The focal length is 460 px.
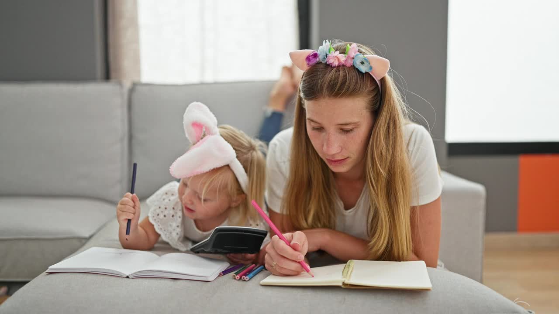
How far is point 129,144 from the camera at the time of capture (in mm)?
2395

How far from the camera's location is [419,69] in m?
2.78

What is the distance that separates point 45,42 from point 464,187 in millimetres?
2677

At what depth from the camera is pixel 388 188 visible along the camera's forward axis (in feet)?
4.35

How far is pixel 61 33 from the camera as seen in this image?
297cm

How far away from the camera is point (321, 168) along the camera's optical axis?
1.44 meters

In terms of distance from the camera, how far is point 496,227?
2.99 m

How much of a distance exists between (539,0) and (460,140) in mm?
1047

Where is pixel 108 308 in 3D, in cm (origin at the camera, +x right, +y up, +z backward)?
(-39, -35, -105)

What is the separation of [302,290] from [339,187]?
0.49 meters

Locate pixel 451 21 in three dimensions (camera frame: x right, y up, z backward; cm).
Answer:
(113, 90, -302)

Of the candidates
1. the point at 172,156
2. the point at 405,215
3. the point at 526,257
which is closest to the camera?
the point at 405,215

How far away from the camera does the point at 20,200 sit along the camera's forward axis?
2.12 metres

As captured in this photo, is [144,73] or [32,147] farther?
[144,73]

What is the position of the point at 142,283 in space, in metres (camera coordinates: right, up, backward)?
(-0.34, -0.32, -1.15)

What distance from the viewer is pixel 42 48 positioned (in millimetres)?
2977

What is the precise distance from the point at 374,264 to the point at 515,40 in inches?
97.8

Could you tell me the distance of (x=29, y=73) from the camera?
2.99 meters

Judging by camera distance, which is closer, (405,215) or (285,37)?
(405,215)

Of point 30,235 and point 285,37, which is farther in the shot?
point 285,37

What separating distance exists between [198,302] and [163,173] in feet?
4.19

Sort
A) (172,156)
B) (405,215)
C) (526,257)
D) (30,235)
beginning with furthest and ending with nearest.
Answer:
(526,257), (172,156), (30,235), (405,215)

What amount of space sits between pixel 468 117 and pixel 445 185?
1.42 meters
